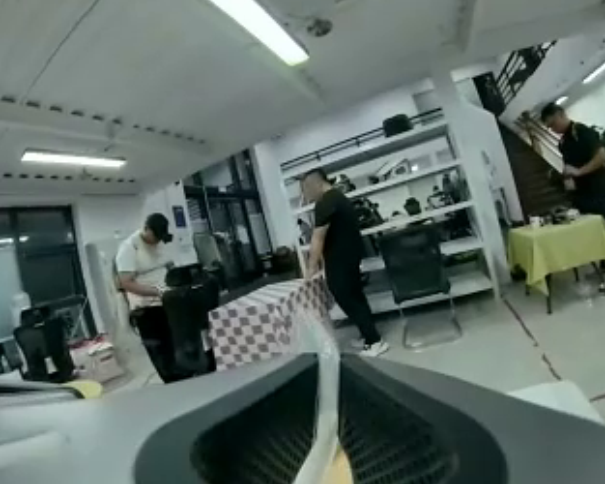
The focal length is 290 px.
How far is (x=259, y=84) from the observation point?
314.0 cm

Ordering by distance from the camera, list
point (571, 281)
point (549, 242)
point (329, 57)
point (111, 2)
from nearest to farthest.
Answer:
point (111, 2) < point (549, 242) < point (571, 281) < point (329, 57)

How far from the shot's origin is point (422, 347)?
7.323 ft

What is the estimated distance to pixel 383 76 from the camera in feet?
10.775

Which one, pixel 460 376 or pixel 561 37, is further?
pixel 561 37

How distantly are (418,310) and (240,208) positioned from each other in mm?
4261

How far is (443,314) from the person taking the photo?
8.900 feet

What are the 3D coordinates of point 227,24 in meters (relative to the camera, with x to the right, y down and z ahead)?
(-0.590, -1.573, 1.802)

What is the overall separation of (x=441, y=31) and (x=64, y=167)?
17.649 ft

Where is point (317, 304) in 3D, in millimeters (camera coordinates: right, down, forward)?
(125, 528, 2433)

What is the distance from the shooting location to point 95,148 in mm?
3482

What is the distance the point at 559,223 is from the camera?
1.883 meters

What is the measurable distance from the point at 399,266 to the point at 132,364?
377.0cm

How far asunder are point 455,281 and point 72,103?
4.493m

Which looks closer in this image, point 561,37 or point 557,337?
point 557,337

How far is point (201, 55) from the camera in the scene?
2369 millimetres

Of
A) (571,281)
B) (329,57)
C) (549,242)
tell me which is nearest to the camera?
(549,242)

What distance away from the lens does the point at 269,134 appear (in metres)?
4.149

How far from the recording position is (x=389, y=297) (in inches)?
131.50

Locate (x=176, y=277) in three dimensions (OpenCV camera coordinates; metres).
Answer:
(-0.953, 0.278, 2.165)

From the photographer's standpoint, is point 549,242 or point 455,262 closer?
point 549,242

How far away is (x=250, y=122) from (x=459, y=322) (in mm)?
3777

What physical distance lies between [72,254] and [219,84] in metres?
3.739
